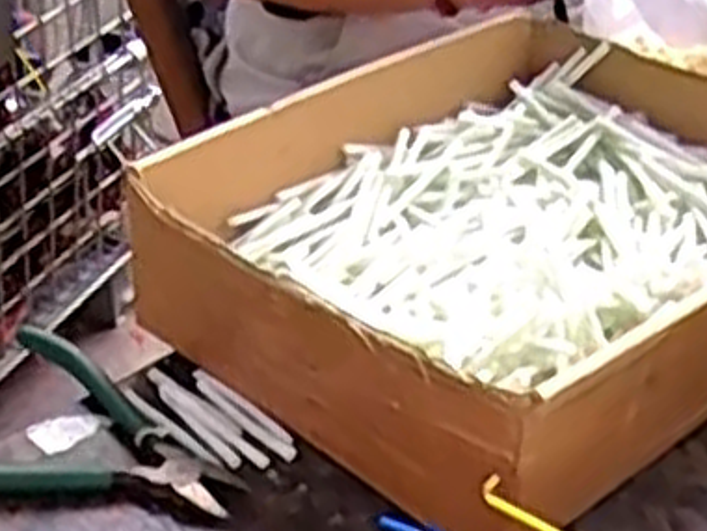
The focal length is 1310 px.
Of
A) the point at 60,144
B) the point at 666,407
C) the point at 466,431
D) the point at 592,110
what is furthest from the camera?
the point at 60,144

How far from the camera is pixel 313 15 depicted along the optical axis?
1069mm

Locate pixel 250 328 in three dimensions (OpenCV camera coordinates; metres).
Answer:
(-0.047, 0.029, 0.594)

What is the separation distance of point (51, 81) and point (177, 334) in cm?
73.7

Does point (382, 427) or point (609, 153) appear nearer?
point (382, 427)

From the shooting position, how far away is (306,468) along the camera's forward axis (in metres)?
0.58

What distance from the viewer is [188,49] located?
4.209 feet

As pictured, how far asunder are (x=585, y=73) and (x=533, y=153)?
0.07m

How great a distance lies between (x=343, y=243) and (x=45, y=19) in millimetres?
778

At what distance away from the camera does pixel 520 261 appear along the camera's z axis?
618 millimetres

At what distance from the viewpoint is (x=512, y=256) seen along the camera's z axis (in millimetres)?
627

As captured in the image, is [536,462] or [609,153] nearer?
[536,462]

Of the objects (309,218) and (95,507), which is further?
(309,218)

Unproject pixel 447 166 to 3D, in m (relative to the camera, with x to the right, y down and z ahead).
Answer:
(0.050, -0.053, 0.713)

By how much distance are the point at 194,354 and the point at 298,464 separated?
0.09 meters

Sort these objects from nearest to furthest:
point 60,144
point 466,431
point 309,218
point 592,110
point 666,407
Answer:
1. point 466,431
2. point 666,407
3. point 309,218
4. point 592,110
5. point 60,144

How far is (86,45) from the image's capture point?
53.52 inches

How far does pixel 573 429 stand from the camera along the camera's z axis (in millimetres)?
513

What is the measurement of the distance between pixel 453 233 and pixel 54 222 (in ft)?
2.64

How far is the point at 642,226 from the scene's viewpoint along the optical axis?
0.67 m

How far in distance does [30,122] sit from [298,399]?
2.604 feet

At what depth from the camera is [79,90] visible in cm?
135.8

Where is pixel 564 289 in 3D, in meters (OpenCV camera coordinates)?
(0.090, 0.011, 0.577)
